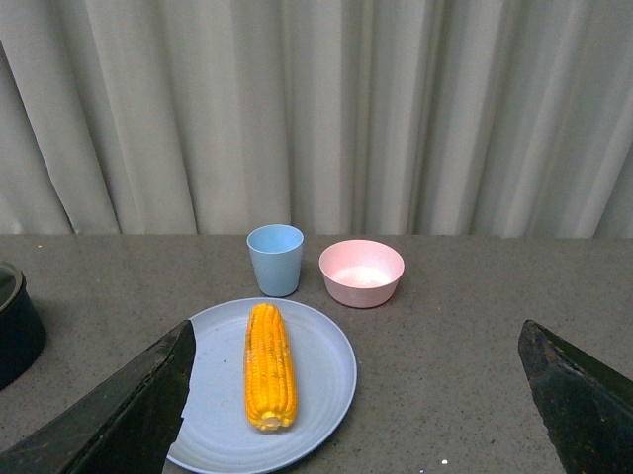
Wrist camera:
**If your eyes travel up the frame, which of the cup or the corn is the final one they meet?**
the cup

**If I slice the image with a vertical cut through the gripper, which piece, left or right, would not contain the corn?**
right

